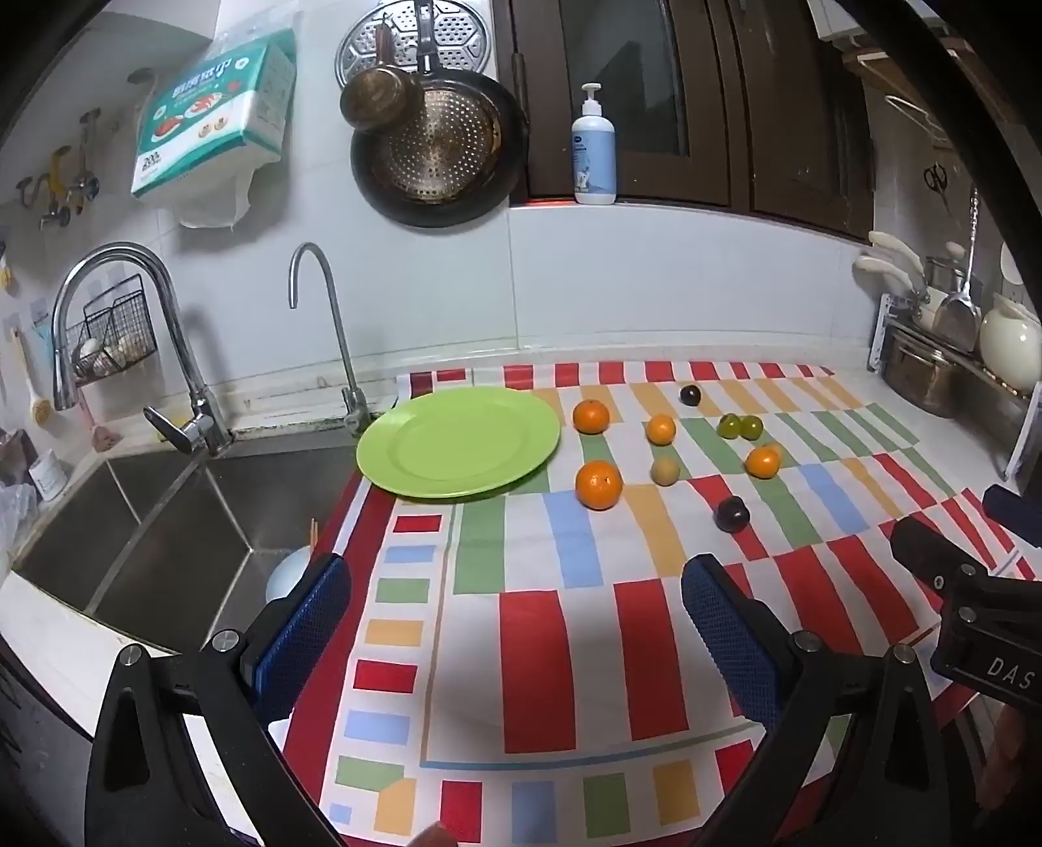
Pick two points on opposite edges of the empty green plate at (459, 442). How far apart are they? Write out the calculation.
Real size ≈ 22.0 cm
Edges: (355, 455), (561, 429)
Size in pixels = √((561 - 355)² + (455 - 429)²) = 208 px
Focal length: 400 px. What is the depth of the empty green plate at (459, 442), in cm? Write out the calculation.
Depth = focal length × real size / size in pixels = 400 × 22.0 / 208 = 42.3 cm
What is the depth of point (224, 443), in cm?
51.8
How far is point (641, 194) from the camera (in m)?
0.509
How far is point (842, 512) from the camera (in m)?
0.287
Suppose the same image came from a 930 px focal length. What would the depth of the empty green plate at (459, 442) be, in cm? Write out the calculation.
Depth = focal length × real size / size in pixels = 930 × 22.0 / 208 = 98.4 cm
